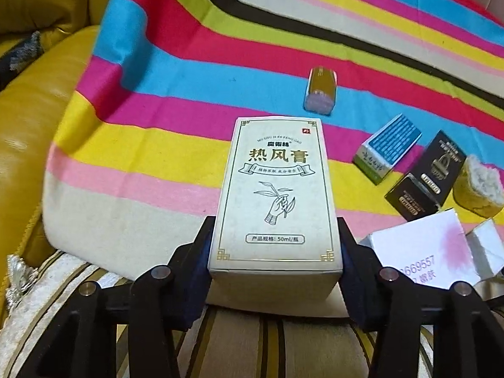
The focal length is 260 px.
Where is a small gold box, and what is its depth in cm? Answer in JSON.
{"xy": [320, 89], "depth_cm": 23.5}
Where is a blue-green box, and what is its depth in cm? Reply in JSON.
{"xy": [388, 149], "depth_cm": 19.9}
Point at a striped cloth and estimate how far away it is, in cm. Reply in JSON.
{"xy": [176, 81], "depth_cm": 24.6}
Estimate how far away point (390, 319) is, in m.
0.055
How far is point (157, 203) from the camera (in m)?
0.170
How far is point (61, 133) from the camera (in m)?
0.160
